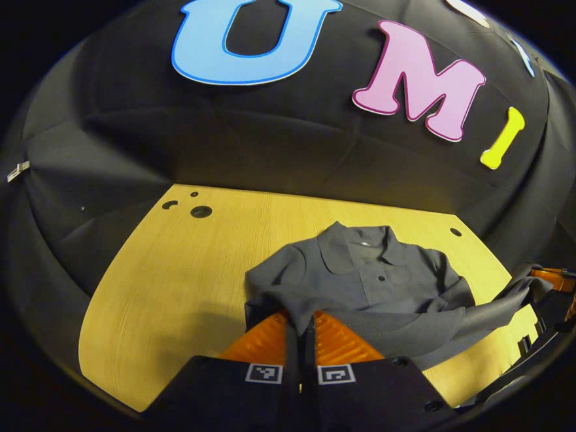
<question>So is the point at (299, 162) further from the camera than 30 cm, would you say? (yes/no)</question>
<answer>Yes.</answer>
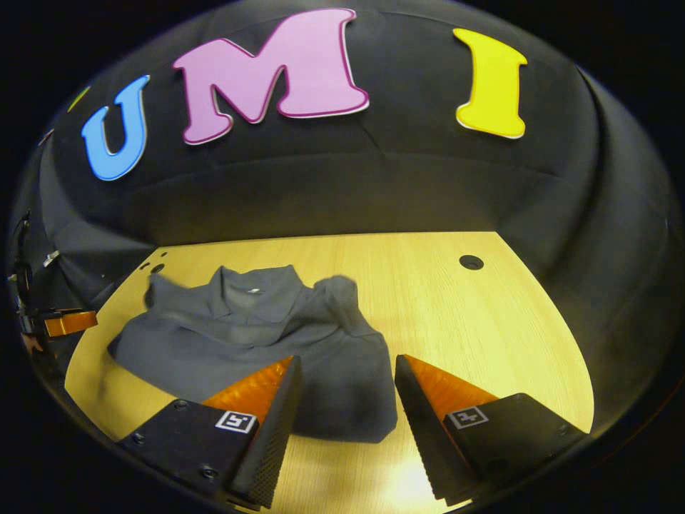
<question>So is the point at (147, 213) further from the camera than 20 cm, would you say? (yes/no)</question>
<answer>Yes.</answer>
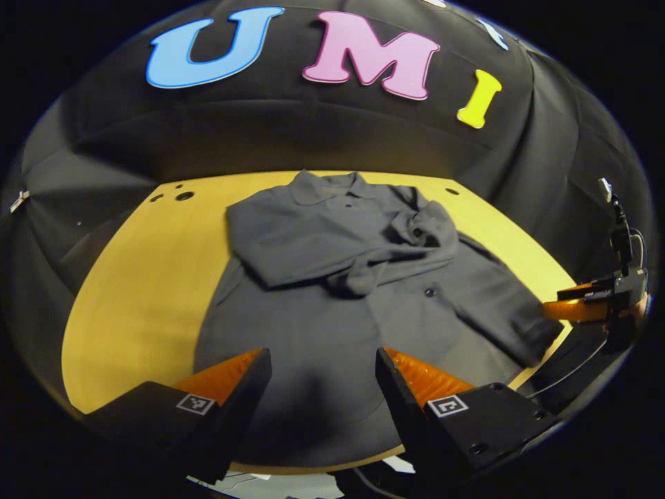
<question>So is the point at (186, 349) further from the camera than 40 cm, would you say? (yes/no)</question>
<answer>No.</answer>
